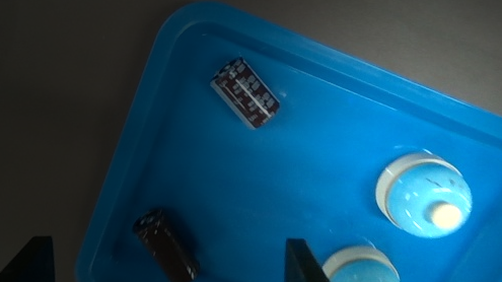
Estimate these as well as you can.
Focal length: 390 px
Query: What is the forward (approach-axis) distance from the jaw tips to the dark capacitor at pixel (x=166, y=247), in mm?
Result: 144 millimetres
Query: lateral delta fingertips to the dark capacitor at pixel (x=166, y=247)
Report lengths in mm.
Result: 12 millimetres to the left
